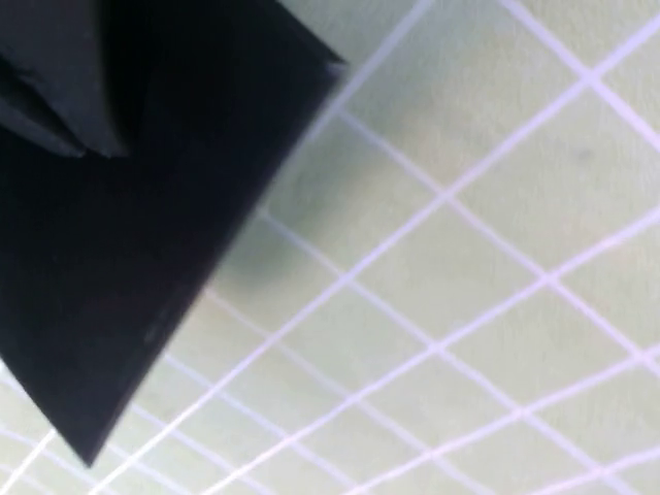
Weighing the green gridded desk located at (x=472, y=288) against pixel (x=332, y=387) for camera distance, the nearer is the green gridded desk located at (x=472, y=288).
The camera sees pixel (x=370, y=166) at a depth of 6.9 inches.
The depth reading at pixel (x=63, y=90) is 3.6 inches.
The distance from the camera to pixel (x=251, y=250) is 8.2 inches.
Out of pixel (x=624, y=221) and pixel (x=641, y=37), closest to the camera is pixel (x=641, y=37).
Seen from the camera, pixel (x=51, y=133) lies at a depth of 4.0 inches.
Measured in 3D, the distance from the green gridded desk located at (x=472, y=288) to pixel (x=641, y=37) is 3.3 inches.
